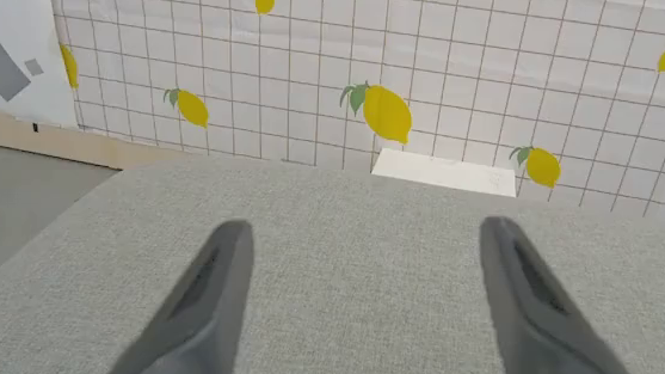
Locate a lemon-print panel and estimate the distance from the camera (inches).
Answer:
(479,4), 32.6 inches
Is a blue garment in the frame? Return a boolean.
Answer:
False
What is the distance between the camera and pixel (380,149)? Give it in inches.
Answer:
38.3 inches
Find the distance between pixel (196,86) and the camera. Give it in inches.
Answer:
39.3 inches
